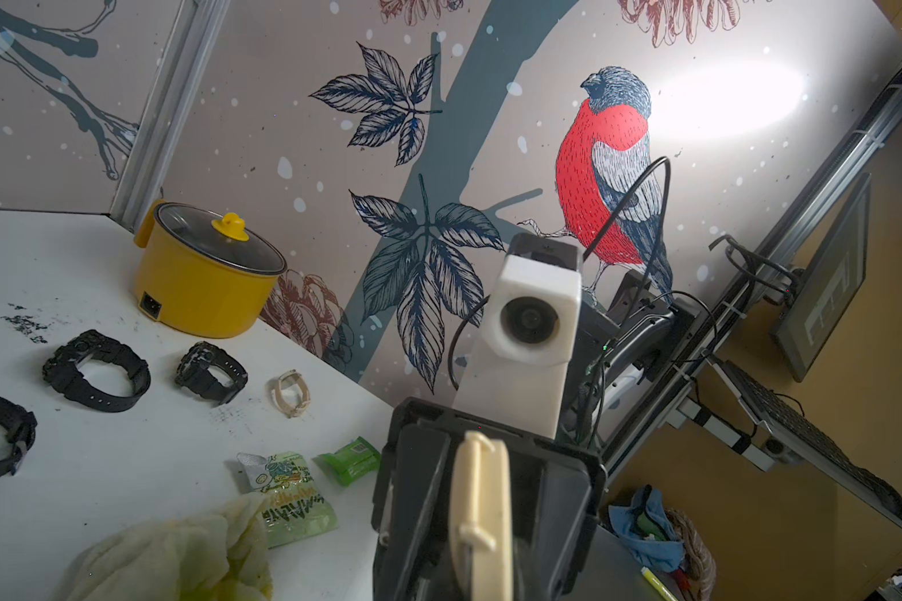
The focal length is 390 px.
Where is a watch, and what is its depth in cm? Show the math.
Location: (89, 345)
Opposite edges: (74, 400), (123, 344)
Span in the image = sqrt((123 - 74)**2 + (400 - 344)**2) = 74 px
True span ~ 7.4 cm
Depth = focal length * true span / span in the image = 390 * 7.4 / 74 = 39.0 cm
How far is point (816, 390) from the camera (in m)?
0.802
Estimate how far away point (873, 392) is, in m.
0.799
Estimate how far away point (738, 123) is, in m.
0.634
